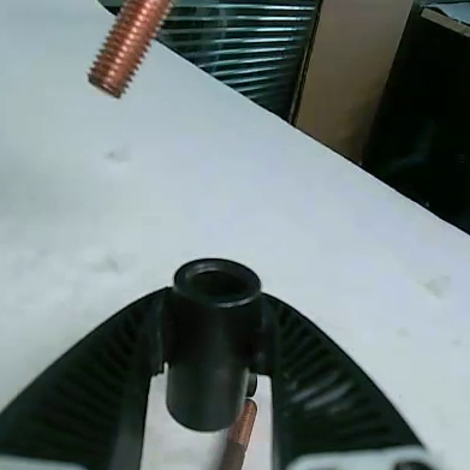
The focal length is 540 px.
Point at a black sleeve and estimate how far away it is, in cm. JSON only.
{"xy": [214, 345], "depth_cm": 12.3}
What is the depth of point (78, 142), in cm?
42.5
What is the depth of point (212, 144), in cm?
47.0
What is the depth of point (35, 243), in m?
0.324
